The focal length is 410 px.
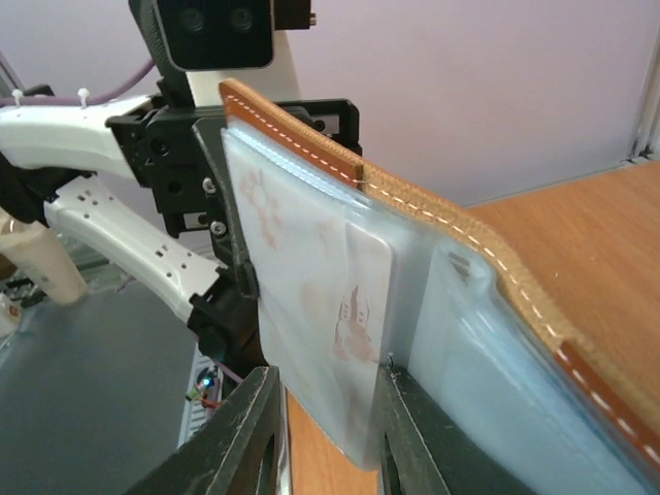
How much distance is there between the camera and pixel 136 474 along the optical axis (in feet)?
1.502

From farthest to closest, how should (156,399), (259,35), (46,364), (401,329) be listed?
(46,364)
(156,399)
(259,35)
(401,329)

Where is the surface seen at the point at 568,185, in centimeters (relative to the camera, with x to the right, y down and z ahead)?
(42.5, -10.4, 70.7)

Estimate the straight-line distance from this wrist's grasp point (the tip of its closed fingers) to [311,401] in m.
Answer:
0.036

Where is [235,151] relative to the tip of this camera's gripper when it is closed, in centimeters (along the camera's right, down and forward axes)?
(-2.2, -5.6, 0.0)

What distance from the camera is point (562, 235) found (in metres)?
0.614

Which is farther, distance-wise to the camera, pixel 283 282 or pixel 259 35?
pixel 259 35

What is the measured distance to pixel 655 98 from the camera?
706mm

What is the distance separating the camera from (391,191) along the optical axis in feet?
0.254

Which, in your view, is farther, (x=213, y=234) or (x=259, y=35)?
(x=213, y=234)

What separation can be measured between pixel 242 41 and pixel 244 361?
0.393 meters

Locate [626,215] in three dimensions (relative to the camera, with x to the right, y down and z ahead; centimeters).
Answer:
(46.1, -4.5, 61.8)

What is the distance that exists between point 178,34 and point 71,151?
0.255m

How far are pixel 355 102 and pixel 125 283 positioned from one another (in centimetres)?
52.9

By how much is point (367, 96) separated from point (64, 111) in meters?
0.448

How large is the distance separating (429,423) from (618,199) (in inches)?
29.45

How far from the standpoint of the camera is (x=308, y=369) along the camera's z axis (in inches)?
4.75

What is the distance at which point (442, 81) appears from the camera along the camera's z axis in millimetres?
659

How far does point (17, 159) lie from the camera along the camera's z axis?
1.268ft

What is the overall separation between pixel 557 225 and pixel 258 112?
0.663 meters

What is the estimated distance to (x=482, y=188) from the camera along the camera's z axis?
788 mm

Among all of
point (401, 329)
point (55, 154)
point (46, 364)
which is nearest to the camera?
point (401, 329)

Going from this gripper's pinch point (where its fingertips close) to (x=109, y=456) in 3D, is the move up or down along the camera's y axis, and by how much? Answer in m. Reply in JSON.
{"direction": "down", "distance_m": 0.221}

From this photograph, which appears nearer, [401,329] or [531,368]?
[531,368]

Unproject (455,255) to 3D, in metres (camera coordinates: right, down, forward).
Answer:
(0.023, 0.002, 0.074)

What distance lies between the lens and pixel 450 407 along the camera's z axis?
0.261ft

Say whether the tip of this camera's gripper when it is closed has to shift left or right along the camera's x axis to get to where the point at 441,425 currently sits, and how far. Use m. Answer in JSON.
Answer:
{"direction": "right", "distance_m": 0.017}
